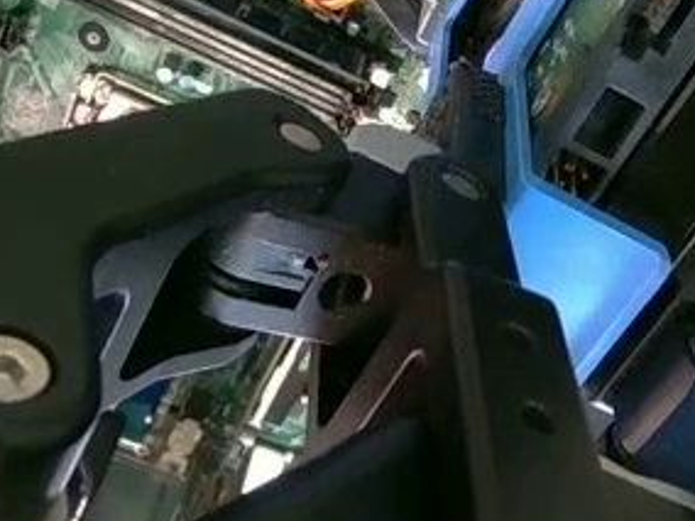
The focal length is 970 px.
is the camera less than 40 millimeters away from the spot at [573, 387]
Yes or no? no
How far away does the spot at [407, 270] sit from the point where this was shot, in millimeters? 106
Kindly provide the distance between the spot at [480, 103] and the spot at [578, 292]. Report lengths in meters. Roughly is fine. 0.04
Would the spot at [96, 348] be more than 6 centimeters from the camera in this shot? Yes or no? yes
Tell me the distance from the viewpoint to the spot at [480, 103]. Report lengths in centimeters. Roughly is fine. 15
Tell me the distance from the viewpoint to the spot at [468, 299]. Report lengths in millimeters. 91
